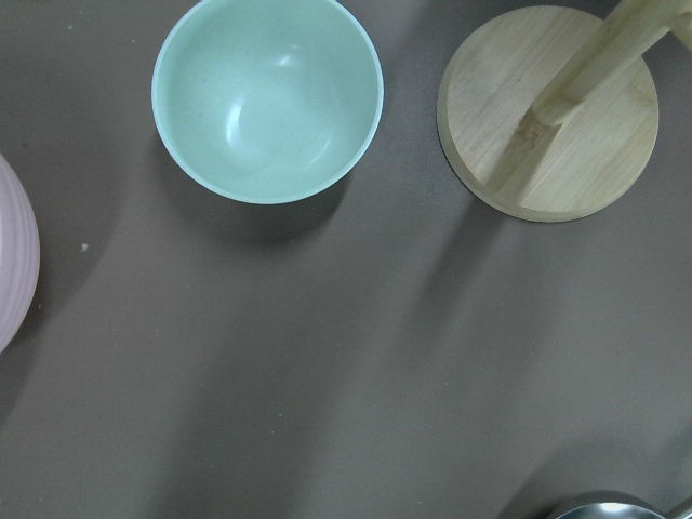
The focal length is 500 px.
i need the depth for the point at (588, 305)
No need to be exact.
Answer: 0.34 m.
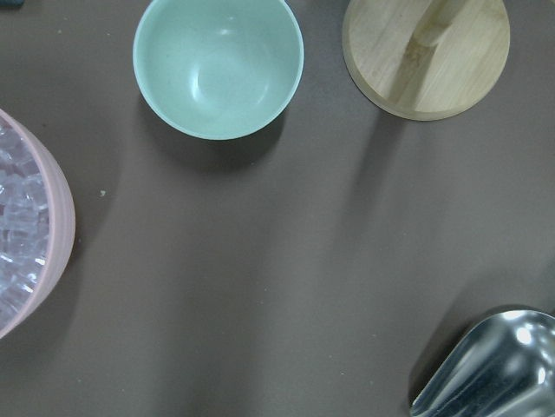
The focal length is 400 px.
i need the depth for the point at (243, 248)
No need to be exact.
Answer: 0.37 m.
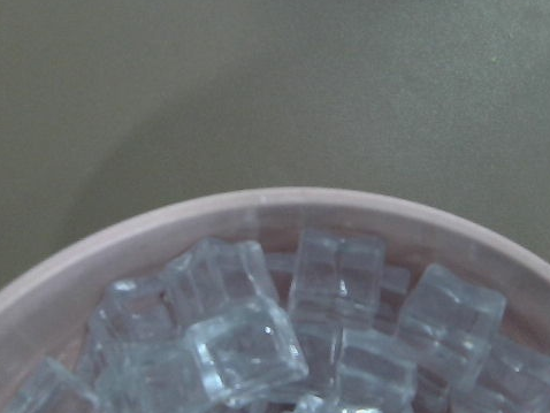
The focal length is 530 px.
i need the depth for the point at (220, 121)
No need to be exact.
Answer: 0.22 m.
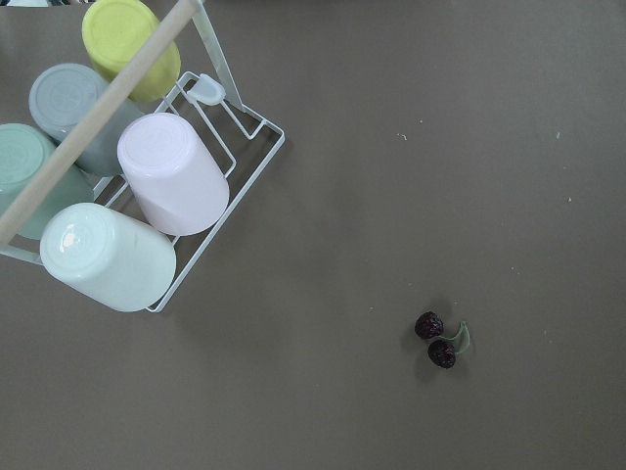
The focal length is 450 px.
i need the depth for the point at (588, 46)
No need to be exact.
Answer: 0.50 m.
